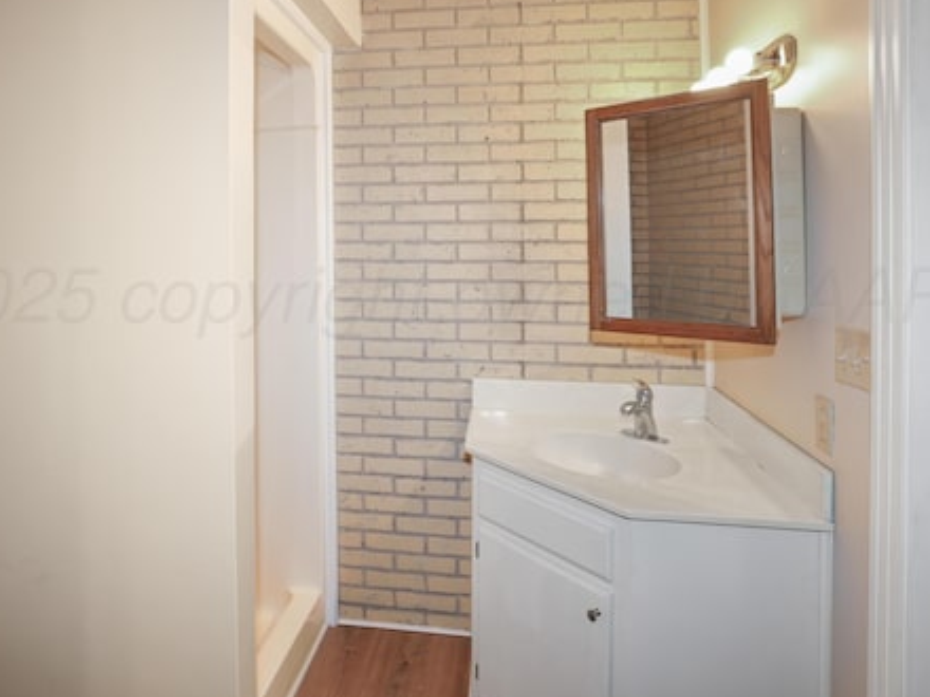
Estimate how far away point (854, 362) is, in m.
1.332
